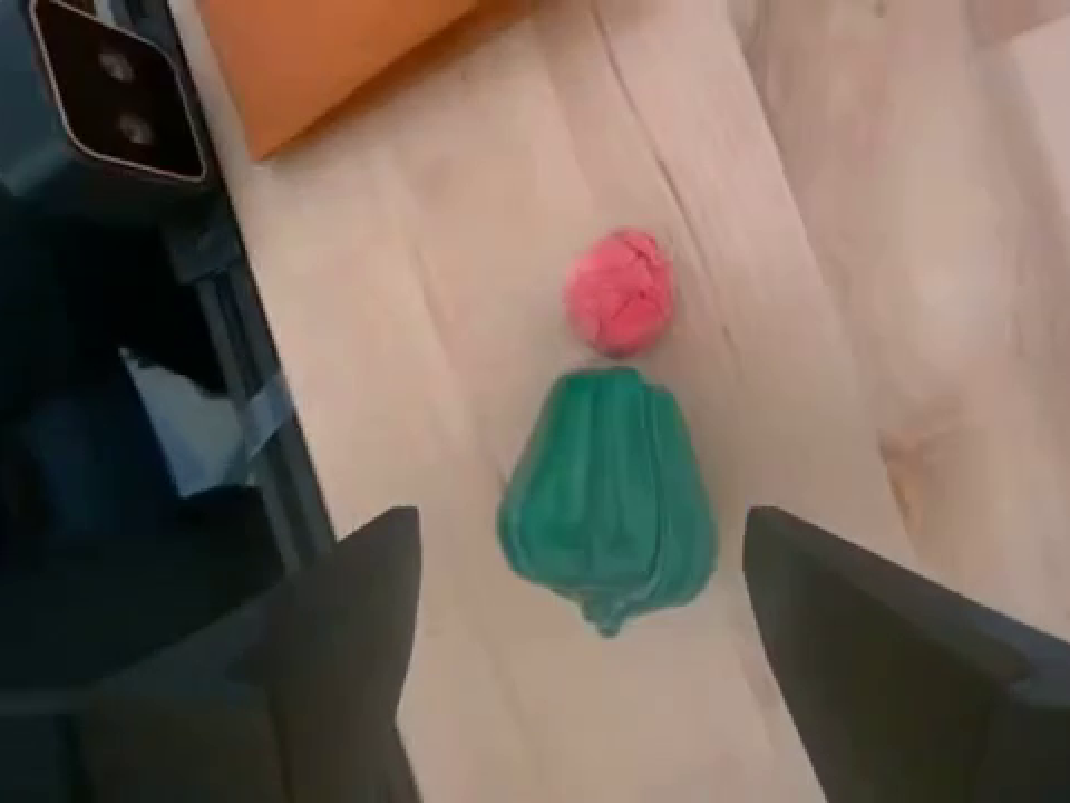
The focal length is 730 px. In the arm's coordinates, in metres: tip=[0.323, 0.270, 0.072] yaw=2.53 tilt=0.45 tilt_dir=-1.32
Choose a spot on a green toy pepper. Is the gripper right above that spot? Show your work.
Green toy pepper: pixel (609, 507)
Going straight down, the gripper lands at: (650, 482)
Gap right in the picture ≈ -0.007 m
Gap up in the picture ≈ -0.005 m
Picture right, in the arm's axes = (cos(yaw), sin(yaw)) = (cos(2.53), sin(2.53)) = (-0.819, 0.574)
Picture up, in the arm's axes = (-sin(yaw), cos(yaw)) = (-0.574, -0.819)
Move = gap right × picture right + gap up × picture up = -0.007 × (-0.819, 0.574) + (-0.005) × (-0.574, -0.819) = (0.009, 0.000) m
Goal = tip + move = (0.323, 0.270) + (0.009, 0.000) = (0.332, 0.270) m
Distance to move = √(0.009² + 0.000²) = 0.009 m
Lined up (within 0.02 m)? 0.009 < 0.02, so yes
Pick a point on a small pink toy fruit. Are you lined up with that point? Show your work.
Small pink toy fruit: pixel (618, 293)
Going straight down, the gripper lands at: (650, 482)
Gap right in the picture ≈ -0.012 m
Gap up in the picture ≈ 0.041 m
Picture right, in the arm's axes = (cos(yaw), sin(yaw)) = (cos(2.53), sin(2.53)) = (-0.819, 0.574)
Picture up, in the arm's axes = (-sin(yaw), cos(yaw)) = (-0.574, -0.819)
Move = gap right × picture right + gap up × picture up = -0.012 × (-0.819, 0.574) + 0.041 × (-0.574, -0.819) = (-0.014, -0.040) m
Goal = tip + move = (0.323, 0.270) + (-0.014, -0.040) = (0.309, 0.230) m
Distance to move = √((-0.014)² + (-0.040)²) = 0.042 m
Lined up (within 0.02 m)? 0.042 ≥ 0.02, so no
